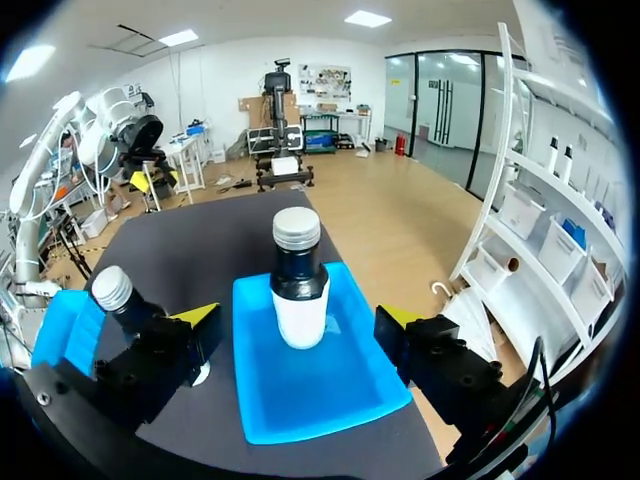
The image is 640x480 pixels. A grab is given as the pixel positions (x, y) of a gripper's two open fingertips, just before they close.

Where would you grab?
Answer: [[254, 250], [341, 247]]

